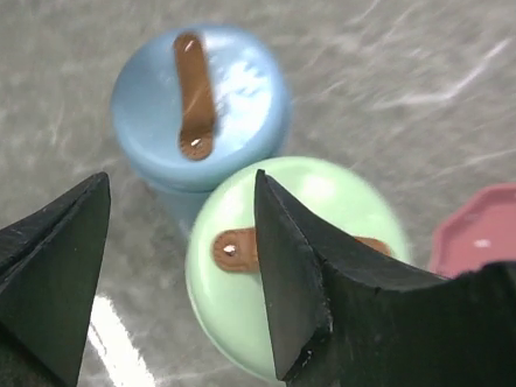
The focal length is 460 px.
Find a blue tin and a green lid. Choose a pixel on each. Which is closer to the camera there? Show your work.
Blue tin: pixel (250, 90), depth ≈ 26.0 cm
Green lid: pixel (227, 300), depth ≈ 20.9 cm
Depths: 20.9 < 26.0
Answer: green lid
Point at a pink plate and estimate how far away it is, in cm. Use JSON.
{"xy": [509, 223], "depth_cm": 35.0}
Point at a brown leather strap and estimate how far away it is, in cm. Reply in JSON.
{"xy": [199, 106], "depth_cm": 24.5}
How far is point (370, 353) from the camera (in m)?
0.055
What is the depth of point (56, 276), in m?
0.096
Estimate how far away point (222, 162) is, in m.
0.246
